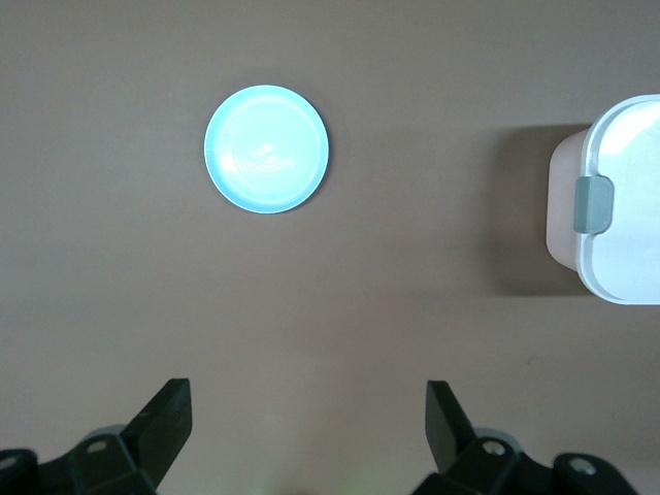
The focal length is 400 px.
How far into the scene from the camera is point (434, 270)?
620mm

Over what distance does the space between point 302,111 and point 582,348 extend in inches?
22.36

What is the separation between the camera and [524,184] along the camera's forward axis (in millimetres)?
595

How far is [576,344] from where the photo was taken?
0.629 meters

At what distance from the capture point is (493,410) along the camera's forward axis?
0.650 m

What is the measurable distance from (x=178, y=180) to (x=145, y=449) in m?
0.558

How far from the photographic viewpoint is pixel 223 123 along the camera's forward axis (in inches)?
23.24

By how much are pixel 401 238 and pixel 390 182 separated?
8.8 centimetres

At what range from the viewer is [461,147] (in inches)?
23.30

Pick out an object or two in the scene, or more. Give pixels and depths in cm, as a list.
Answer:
- white lidded box (619, 197): 44.2 cm
- light blue plate (266, 150): 59.8 cm

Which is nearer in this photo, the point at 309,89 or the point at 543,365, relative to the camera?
the point at 309,89

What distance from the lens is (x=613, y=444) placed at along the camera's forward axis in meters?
0.650

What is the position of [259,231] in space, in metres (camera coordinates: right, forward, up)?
(-0.115, 0.622, 0.032)

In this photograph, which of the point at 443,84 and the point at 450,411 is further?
the point at 443,84

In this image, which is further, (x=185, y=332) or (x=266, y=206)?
(x=185, y=332)

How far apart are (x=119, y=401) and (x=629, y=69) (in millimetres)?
947

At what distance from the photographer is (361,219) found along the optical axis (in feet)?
2.012

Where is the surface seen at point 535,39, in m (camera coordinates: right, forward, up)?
(0.289, 0.565, 0.303)
